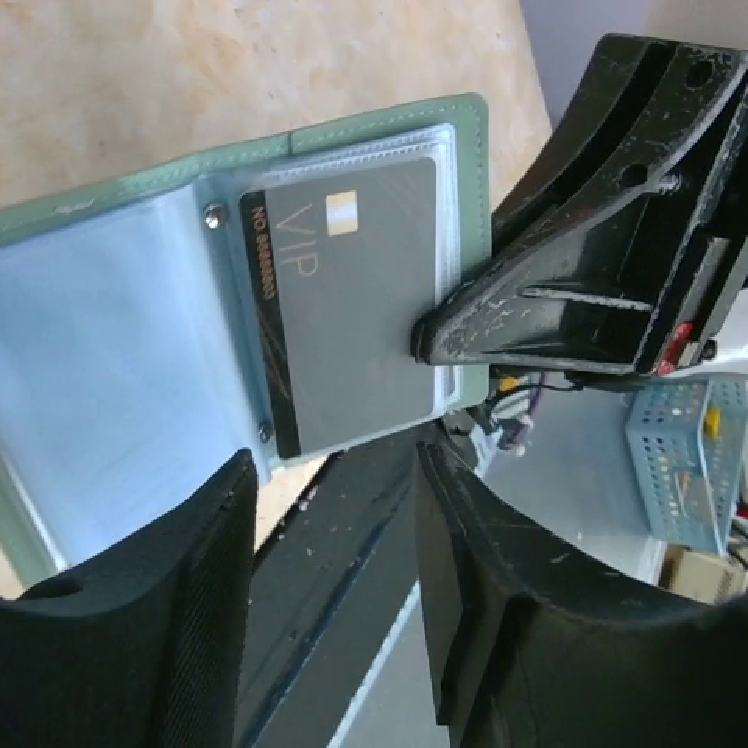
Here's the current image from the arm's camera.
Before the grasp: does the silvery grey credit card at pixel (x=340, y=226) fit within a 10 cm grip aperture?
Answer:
Yes
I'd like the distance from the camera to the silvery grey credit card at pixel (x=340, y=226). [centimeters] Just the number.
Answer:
17.5
